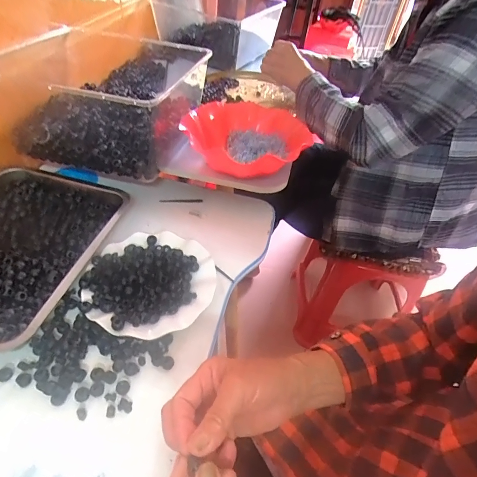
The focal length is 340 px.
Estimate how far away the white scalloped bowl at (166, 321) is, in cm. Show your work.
Edge pixels: (82, 287), (216, 287)
Actual size: about 19.6 cm
Apparent size = 216 - 82 = 134 px
Distance from the camera = focal length * actual size / apparent size = 340 * 19.6 / 134 = 49.7 cm
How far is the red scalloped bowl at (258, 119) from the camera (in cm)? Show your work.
Edge pixels: (188, 140), (314, 140)
Actual size: about 23.2 cm
Apparent size = 314 - 188 = 126 px
Distance from the camera = focal length * actual size / apparent size = 340 * 23.2 / 126 = 62.6 cm
